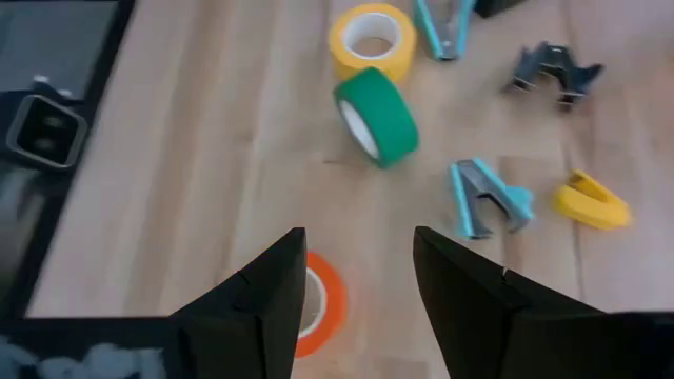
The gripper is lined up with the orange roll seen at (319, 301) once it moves 2cm to the left and 8cm down.
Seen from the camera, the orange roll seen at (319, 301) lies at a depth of 21cm.
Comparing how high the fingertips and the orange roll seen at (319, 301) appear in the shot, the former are higher.
